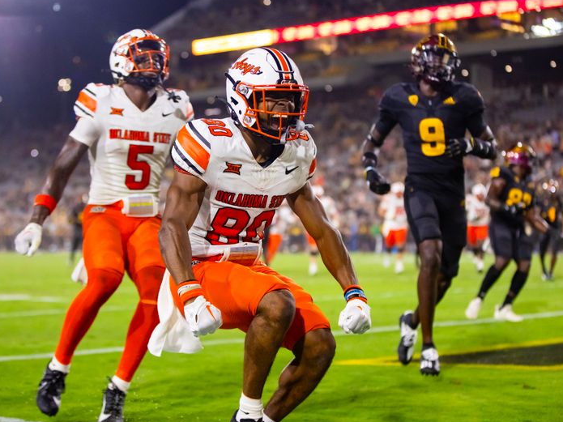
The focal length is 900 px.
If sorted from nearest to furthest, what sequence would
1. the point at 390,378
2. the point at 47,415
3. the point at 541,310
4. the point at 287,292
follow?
1. the point at 287,292
2. the point at 47,415
3. the point at 390,378
4. the point at 541,310

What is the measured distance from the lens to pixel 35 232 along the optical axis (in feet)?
15.8

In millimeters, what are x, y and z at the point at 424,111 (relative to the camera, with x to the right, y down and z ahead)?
(1052, -731, 6579)

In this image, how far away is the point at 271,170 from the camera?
156 inches

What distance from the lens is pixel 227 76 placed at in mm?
4007

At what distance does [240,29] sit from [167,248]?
35880 mm

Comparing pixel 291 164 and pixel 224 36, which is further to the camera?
pixel 224 36

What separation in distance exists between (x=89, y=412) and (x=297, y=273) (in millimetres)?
12738

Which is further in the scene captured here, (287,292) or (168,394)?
(168,394)

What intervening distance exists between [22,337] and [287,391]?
5.19 meters

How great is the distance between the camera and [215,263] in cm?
394

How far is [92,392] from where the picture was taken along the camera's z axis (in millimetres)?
5540

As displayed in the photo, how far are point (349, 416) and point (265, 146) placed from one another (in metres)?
1.68

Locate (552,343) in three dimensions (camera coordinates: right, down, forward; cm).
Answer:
(221, 108, 732)

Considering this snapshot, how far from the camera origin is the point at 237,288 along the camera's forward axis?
3708mm

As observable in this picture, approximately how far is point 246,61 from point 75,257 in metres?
22.7

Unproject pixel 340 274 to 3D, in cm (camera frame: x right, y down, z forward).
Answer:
(26, 28, 398)

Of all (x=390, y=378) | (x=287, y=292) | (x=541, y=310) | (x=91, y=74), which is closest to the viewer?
(x=287, y=292)

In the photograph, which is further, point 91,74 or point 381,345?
point 91,74

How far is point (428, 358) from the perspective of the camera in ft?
19.5

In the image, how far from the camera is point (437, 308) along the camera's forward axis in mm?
10415

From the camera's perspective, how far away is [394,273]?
56.7 ft

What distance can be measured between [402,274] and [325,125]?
816 inches
